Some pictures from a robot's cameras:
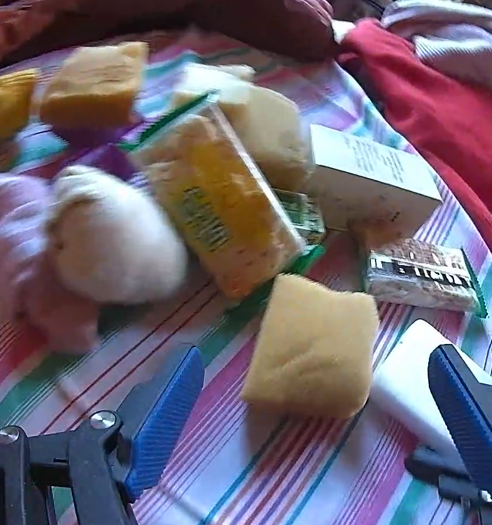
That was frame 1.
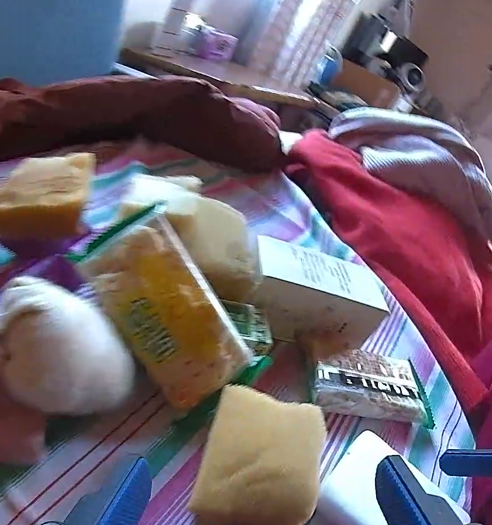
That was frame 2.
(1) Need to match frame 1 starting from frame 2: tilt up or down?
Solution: down
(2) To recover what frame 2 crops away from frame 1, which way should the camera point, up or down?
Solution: down
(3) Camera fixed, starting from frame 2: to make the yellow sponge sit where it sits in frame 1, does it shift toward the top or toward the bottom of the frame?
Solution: toward the top
